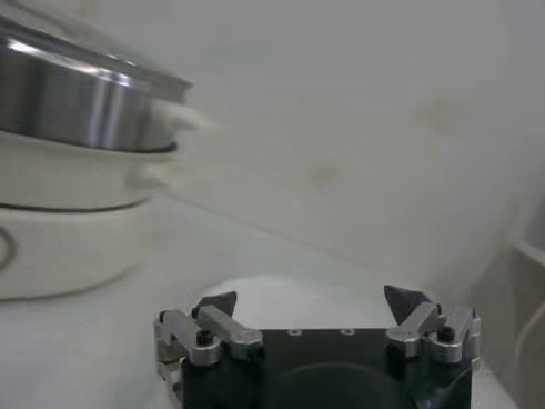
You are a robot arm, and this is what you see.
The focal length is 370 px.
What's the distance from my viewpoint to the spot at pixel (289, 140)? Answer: about 697mm
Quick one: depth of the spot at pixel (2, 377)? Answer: about 261mm
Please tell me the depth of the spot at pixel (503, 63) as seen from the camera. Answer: about 646mm
